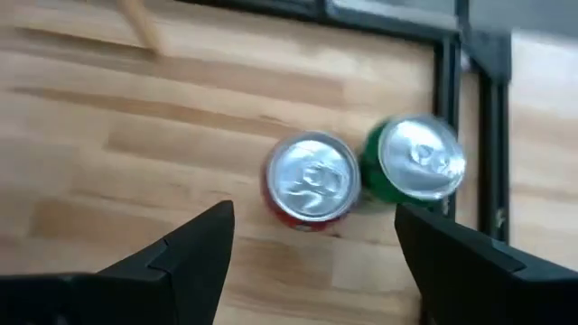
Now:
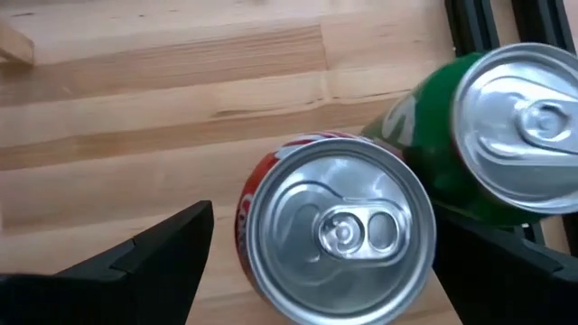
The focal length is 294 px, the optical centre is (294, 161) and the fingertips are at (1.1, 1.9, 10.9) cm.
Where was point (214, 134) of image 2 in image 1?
[254, 128]
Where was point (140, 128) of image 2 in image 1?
[209, 110]
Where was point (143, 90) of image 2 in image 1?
[220, 88]
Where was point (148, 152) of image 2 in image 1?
[210, 127]
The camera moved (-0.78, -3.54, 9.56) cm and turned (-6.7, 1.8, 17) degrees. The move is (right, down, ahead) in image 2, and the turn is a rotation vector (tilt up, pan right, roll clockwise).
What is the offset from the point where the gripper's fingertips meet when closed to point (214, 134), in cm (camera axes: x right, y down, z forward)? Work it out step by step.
In image 1: (254, 128)
Lens distortion: small
Without the rotation = (254, 128) rotated by (6.7, -1.8, -17) degrees = (231, 108)
Disparity in y = 108 − 134 = -26 px
Pixels from centre = 108 − 161 = -53 px
Depth = (focal length × move down − pixels from centre × move ahead) ÷ disparity = (294 × (-3.54) − (-53) × 9.56) ÷ (-26) = (-1040.76 − (-506.68)) ÷ (-26) = -534.08 ÷ (-26) = 20.5 cm
Right of the camera = (x − centre x) × depth ÷ focal length = (214 − 294) × 20.5 ÷ 294 = -5.6 cm
Down from the camera = (y − centre y) × depth ÷ focal length = (134 − 161) × 20.5 ÷ 294 = -1.9 cm
From the fingertips = (right, down, depth) − fingertips = (-5.6, -1.9, 20.5) − (1.1, 1.9, 10.9) = (-6.7, -3.8, 9.6) cm
Would the fingertips close on that exact spot? no
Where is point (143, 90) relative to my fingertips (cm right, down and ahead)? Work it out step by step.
In image 1: (220, 88)
Lens distortion: small
Without the rotation = (220, 88) rotated by (6.7, -1.8, -17) degrees = (184, 78)
Disparity in x = 184 − 143 = 41 px
Pixels from centre = 184 − 294 = -110 px
Depth = (focal length × move right − pixels from centre × move ahead) ÷ disparity = (294 × (-0.78) − (-110) × 9.56) ÷ 41 = (-229.32 − (-1051.6)) ÷ 41 = 822.28 ÷ 41 = 20.1 cm
Right of the camera = (x − centre x) × depth ÷ focal length = (143 − 294) × 20.1 ÷ 294 = -10.3 cm
Down from the camera = (y − centre y) × depth ÷ focal length = (90 − 161) × 20.1 ÷ 294 = -4.9 cm
From the fingertips = (right, down, depth) − fingertips = (-10.3, -4.9, 20.1) − (1.1, 1.9, 10.9) = (-11.4, -6.8, 9.2) cm
Would the fingertips close on that exact spot? no
